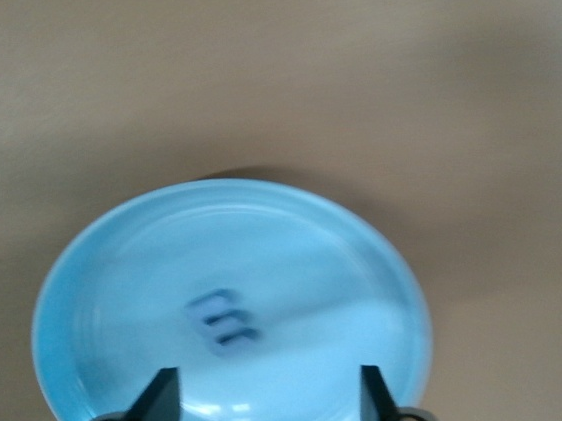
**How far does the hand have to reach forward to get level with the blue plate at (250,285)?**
That'd be 4.6 centimeters.

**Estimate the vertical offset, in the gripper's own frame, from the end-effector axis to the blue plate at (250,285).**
Move 3.1 centimeters up.

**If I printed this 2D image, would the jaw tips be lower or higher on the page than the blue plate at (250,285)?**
The jaw tips are lower in the 2D image.

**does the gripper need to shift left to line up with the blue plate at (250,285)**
yes

